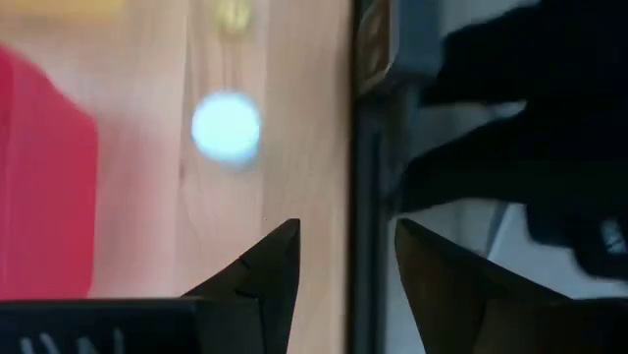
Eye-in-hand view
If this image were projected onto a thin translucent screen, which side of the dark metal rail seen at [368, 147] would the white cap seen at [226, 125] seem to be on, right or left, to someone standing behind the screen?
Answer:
Right
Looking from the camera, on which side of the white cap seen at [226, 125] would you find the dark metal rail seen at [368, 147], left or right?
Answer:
Right
